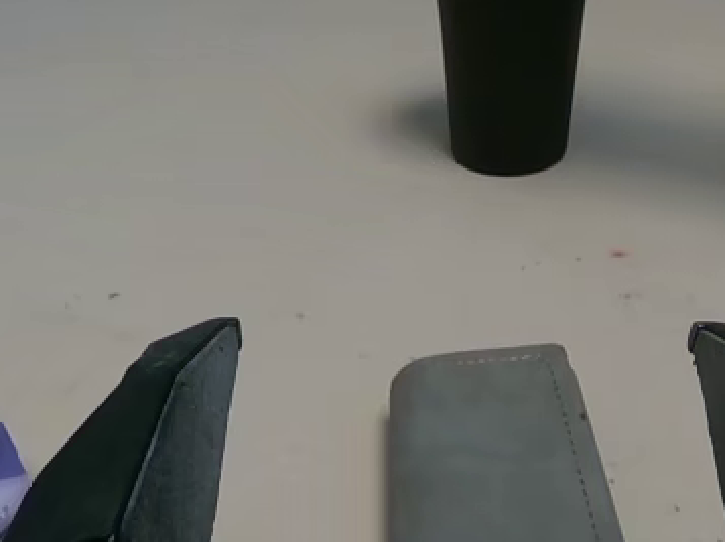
Find the real distance, not the image one, between the case @ <510, 488> and the cup @ <510, 31>.
a. 21.6 cm
b. 15.1 cm

a.

Q: distance between the point at <90, 63> and the point at <1, 486>?
a. 22.4 cm
b. 11.7 cm
c. 42.6 cm
d. 6.1 cm

c.

the cup @ <510, 31> or the case @ <510, 488> nearer to camera
a. the case
b. the cup

a.

Using depth, how far is the point at <557, 21> from the point at <644, 78>?
a. 16.0 cm
b. 5.1 cm
c. 9.1 cm

a.

How far away does the point at <557, 21> sit from the point where this was shot?
a. 10.1 cm
b. 15.2 cm
c. 34.7 cm
d. 23.0 cm

c.

quick q: the point at <644, 78> under 20 cm from the cam?
a. No
b. Yes

a.

